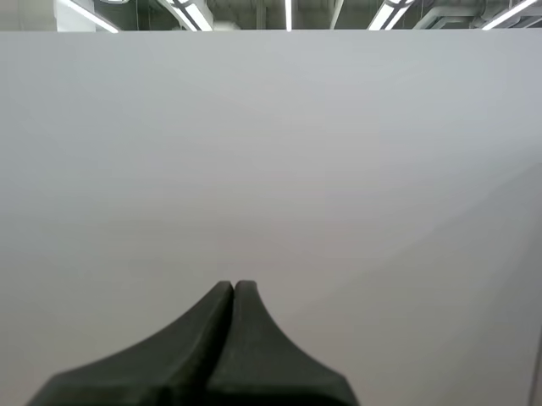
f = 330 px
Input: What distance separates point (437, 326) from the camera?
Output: 54.2 cm
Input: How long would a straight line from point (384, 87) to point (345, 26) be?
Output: 452.2 cm
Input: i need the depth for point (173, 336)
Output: 7.2 cm
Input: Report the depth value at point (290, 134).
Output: 50.5 cm
